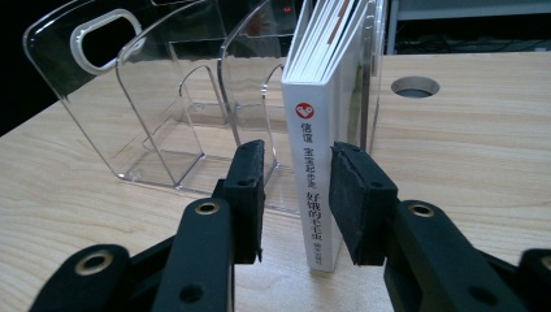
How far is the point at (404, 144) from where the picture was taken? Measure in millimeters. Return JSON. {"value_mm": 253}
What distance is the point at (408, 284) from the camera at? Measure in millimeters. Return JSON. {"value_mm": 68}
Range to the book seen at (312, 130)? Measure in millimeters. Return JSON. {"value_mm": 96}
is the point at (413, 215) nearer to camera compared to the point at (481, 161)
Return JSON. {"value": true}
